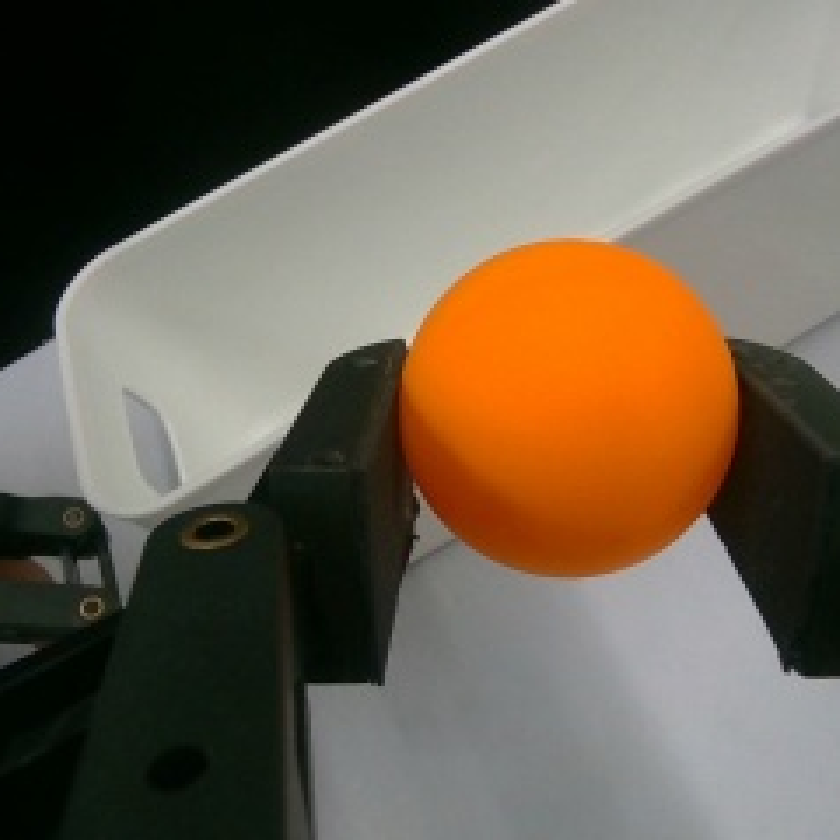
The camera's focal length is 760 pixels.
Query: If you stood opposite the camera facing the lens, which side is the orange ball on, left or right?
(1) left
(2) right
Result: (1)
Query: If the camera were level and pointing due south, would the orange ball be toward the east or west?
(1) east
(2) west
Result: (2)
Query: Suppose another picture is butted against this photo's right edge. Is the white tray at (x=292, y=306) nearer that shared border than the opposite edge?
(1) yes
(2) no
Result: (2)
